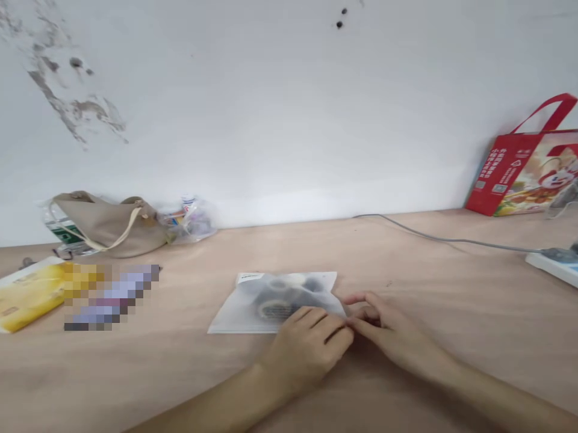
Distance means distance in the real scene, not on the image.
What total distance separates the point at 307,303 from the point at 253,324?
0.277 feet

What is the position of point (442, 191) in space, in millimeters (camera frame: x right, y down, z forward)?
(500, -108, 611)

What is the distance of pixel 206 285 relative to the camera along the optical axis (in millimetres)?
382

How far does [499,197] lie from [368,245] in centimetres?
41.4

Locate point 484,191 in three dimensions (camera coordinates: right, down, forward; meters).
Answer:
(0.552, -0.094, 0.529)

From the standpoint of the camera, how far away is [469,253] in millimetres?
396

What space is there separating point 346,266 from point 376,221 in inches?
10.69

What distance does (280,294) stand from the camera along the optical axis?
0.969 feet

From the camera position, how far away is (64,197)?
0.50 meters

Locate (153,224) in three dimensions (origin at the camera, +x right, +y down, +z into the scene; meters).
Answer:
(-0.369, 0.029, 0.521)

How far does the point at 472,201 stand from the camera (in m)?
0.58

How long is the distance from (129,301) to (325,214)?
54.4 cm

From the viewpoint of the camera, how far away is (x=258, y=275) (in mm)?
354

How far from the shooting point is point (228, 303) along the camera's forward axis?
0.991 ft

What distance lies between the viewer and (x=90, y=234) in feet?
1.53

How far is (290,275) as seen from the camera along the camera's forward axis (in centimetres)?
33.9

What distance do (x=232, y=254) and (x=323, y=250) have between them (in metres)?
0.23
